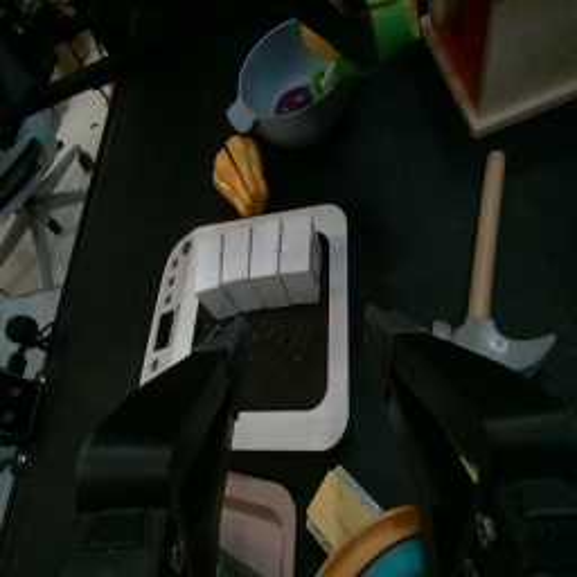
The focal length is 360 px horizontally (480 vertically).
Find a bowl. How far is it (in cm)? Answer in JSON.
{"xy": [280, 64], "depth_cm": 38.9}
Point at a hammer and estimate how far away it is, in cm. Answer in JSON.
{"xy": [478, 334], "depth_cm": 23.3}
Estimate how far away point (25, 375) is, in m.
0.370
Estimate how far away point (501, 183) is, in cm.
27.7
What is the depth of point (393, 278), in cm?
28.2
